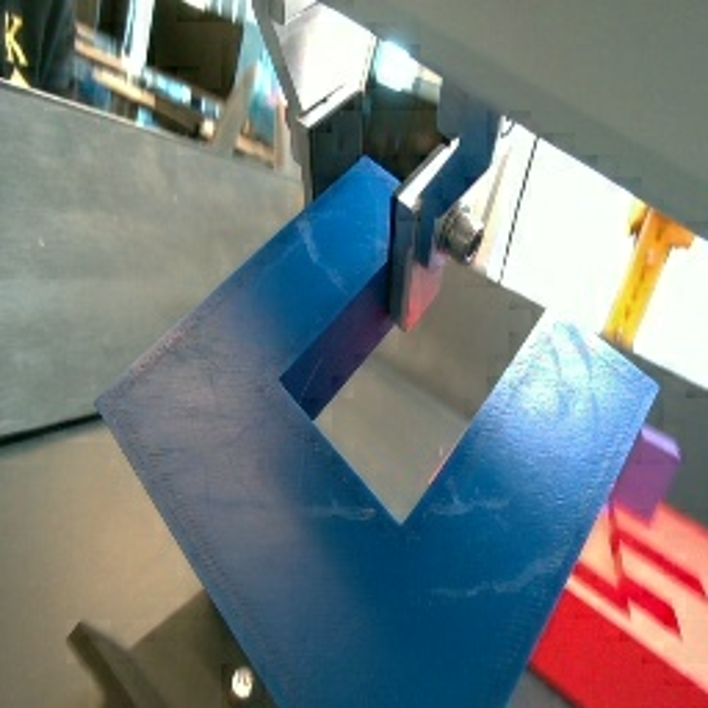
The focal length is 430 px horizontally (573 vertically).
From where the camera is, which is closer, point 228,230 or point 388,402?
point 228,230

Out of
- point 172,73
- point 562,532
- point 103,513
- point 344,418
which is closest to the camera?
point 562,532

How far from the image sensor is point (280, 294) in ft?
0.580

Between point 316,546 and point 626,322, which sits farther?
point 626,322

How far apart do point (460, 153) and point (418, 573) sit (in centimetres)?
11.6

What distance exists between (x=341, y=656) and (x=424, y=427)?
418 millimetres

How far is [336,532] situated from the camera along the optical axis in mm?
136

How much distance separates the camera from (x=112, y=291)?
13.82 inches

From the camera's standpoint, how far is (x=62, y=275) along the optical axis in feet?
1.054

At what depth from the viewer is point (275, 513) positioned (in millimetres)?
139

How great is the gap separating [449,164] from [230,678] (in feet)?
0.646

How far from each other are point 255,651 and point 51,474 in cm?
21.2

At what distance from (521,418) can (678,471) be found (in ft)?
1.585

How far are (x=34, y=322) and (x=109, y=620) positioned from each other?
175mm

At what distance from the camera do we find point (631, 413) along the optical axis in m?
0.151

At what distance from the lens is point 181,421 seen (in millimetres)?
154

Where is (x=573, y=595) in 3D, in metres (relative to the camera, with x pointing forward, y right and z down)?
(0.265, 0.141, 0.113)

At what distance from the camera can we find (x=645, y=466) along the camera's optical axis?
0.382m

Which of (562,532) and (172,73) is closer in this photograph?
(562,532)

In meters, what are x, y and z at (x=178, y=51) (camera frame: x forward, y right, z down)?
(2.438, -0.956, -1.293)

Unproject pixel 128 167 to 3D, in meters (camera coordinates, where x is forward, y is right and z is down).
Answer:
(0.402, -0.204, -0.131)

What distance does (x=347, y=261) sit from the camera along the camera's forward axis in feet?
0.604

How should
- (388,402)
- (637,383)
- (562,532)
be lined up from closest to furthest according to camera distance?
1. (562,532)
2. (637,383)
3. (388,402)
